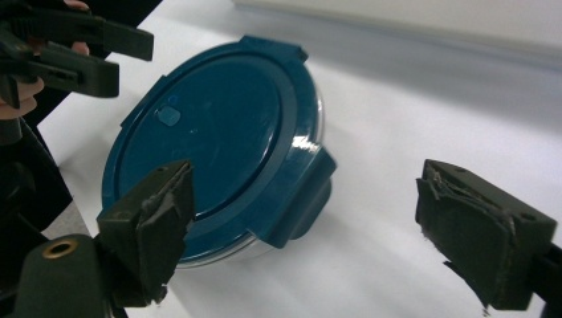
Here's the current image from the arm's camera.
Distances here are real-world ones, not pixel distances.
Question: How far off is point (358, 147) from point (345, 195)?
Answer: 1.4 inches

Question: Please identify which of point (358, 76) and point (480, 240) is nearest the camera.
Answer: point (480, 240)

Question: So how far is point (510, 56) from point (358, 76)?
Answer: 3.8 inches

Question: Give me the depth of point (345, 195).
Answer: 7.5 inches

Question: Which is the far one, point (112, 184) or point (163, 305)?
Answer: point (163, 305)

